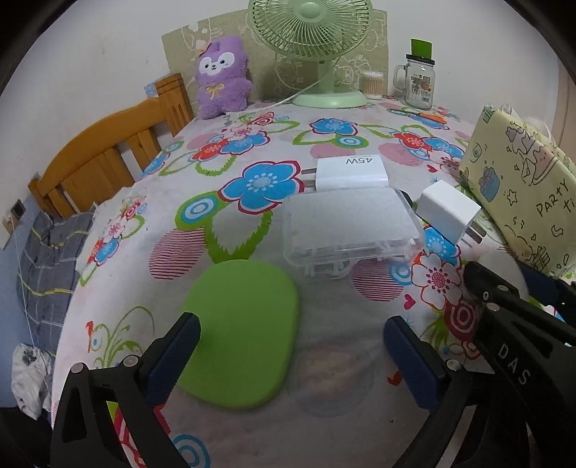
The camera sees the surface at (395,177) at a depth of 0.196 meters.
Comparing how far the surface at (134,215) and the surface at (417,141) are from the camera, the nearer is the surface at (134,215).
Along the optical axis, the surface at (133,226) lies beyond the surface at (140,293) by 0.056 meters.
